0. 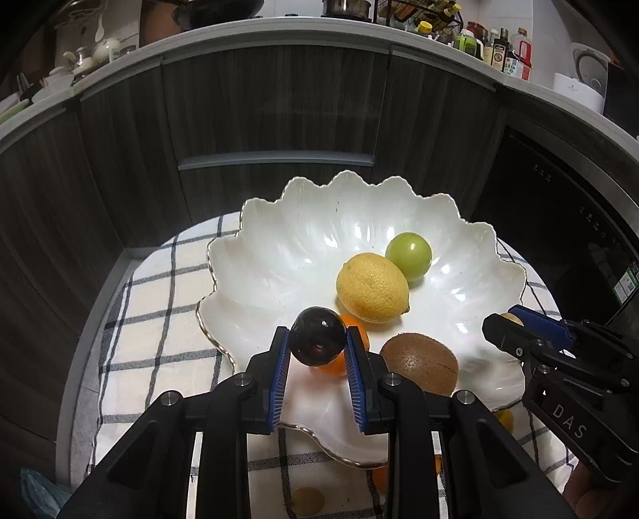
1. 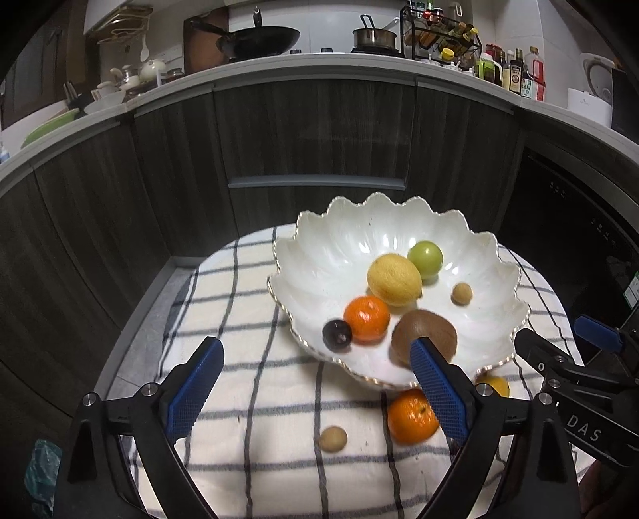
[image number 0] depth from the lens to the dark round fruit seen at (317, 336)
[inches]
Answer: 4.3
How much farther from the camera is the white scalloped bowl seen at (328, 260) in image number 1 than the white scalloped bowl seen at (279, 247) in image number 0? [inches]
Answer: 3.0
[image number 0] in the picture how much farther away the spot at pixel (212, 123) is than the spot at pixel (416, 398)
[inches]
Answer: 18.8
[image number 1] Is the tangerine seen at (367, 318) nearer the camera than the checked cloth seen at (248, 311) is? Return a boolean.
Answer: True
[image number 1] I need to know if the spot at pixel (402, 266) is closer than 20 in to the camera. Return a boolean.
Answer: True
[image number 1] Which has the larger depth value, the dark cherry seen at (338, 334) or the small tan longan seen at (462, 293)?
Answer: small tan longan
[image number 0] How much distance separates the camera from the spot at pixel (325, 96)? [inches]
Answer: 20.4
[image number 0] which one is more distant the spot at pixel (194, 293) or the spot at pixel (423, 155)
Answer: spot at pixel (423, 155)
